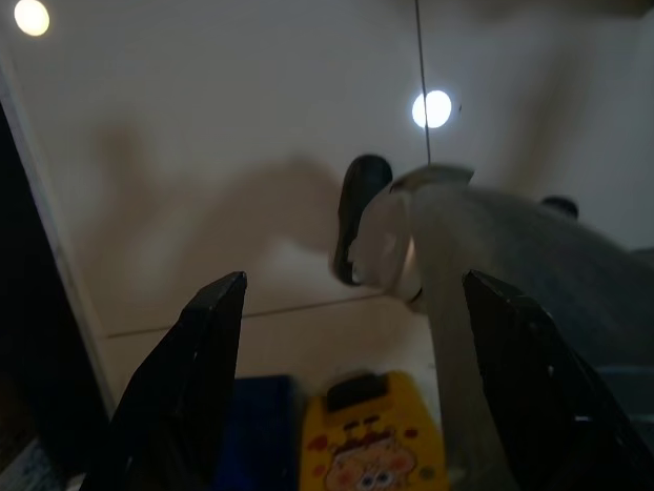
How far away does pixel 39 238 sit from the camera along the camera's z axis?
0.60 m

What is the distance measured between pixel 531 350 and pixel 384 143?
0.54m

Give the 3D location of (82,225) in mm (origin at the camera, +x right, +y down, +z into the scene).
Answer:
(-346, -28, 605)

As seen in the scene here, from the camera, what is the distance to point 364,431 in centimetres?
58.6

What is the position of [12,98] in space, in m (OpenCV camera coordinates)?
(-0.409, -0.191, 0.555)

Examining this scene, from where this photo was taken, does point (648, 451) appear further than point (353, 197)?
No

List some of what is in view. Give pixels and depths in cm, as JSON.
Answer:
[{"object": "yellow cartoon-printed pack", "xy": [373, 451], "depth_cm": 55.0}]

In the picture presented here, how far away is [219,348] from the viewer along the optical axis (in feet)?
0.29

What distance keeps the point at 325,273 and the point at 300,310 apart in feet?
0.24

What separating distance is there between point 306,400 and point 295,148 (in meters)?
0.40

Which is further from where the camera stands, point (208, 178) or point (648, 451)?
point (208, 178)

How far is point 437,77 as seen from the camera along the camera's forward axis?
0.57 m

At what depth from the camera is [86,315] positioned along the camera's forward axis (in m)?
0.64

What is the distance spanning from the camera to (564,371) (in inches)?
2.93

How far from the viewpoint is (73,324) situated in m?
0.64

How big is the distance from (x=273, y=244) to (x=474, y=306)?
1.729 feet

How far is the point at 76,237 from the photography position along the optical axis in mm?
608
